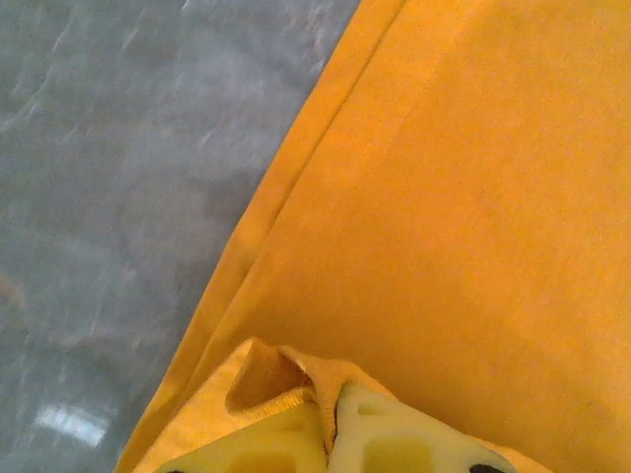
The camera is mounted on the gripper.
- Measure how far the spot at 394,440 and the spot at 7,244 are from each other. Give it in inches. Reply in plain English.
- 5.7 inches
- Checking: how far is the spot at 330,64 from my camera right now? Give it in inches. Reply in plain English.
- The spot at 330,64 sits about 6.5 inches away.
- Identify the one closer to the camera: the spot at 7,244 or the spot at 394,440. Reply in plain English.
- The spot at 394,440.
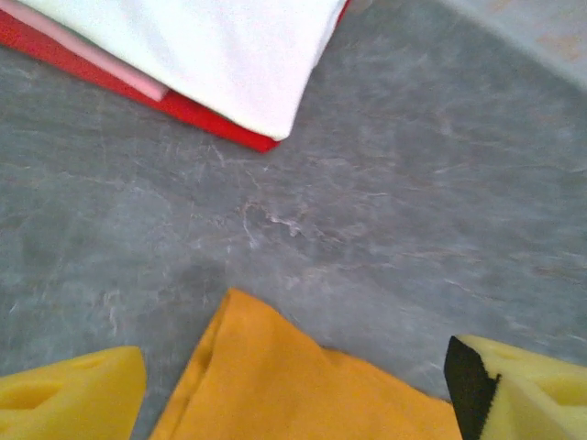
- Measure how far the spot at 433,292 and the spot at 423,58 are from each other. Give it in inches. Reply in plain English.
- 6.7 inches
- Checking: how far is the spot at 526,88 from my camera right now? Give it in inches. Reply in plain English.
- The spot at 526,88 sits about 11.2 inches away.
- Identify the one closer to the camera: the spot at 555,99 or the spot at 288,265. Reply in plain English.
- The spot at 288,265.
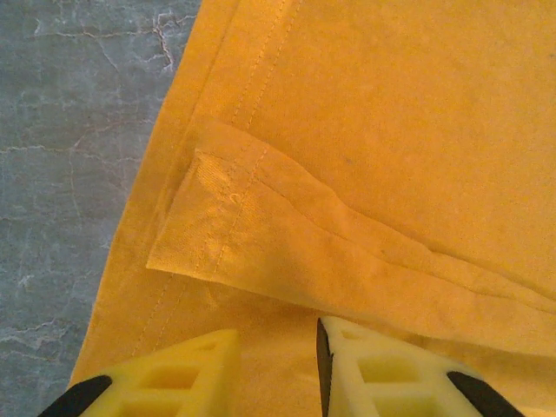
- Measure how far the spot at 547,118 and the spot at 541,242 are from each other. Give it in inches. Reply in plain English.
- 2.1 inches
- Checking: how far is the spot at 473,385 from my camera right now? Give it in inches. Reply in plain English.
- The spot at 473,385 sits about 2.4 inches away.
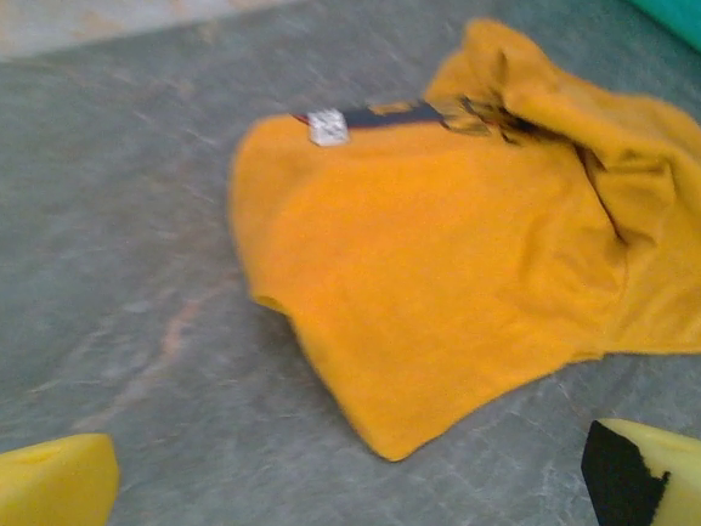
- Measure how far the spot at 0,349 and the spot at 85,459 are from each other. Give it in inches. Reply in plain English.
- 7.9 inches
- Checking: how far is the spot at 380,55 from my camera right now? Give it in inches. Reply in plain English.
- The spot at 380,55 sits about 15.2 inches away.
